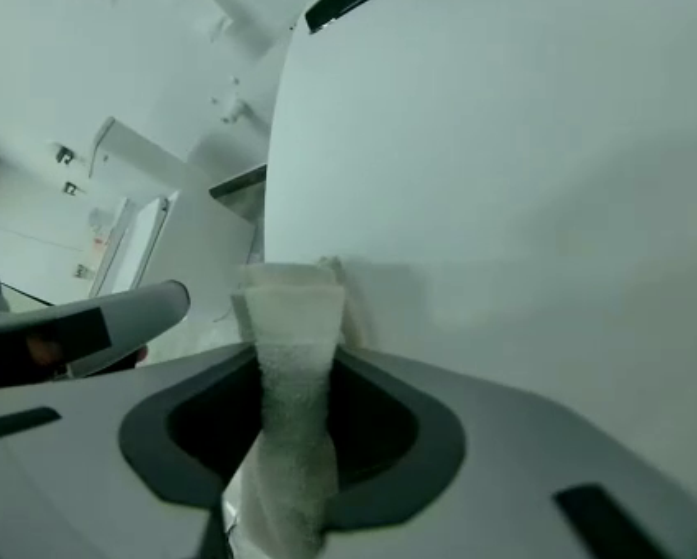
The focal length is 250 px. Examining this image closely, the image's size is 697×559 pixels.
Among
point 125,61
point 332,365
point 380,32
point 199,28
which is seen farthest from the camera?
point 125,61

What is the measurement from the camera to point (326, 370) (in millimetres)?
101

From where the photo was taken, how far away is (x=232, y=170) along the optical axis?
1.05 meters

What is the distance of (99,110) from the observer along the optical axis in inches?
24.13

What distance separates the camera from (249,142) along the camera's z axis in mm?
833

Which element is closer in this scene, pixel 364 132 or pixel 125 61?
pixel 364 132

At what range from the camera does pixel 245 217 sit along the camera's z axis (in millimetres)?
1114

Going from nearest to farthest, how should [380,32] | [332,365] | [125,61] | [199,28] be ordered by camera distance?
[332,365], [380,32], [199,28], [125,61]

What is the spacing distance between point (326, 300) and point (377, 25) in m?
0.24

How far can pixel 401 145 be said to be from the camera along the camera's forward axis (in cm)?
13.9

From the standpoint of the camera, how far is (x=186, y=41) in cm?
39.4

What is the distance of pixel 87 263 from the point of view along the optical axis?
904 mm

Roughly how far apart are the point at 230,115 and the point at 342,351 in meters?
0.82

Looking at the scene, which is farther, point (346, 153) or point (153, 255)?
point (153, 255)

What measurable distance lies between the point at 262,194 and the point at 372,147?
3.524 feet

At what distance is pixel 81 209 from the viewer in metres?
1.84

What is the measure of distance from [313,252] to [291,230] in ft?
0.10

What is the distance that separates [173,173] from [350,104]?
78.7 centimetres

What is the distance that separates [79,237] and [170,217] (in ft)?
11.38

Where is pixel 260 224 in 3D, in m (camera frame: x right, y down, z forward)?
(-0.382, -0.235, 1.020)

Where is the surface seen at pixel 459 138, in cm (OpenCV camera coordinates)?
(6.4, -7.3, 12.1)

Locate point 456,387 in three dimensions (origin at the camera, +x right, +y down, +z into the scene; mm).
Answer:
(35, 35, 79)

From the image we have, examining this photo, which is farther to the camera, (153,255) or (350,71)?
(153,255)
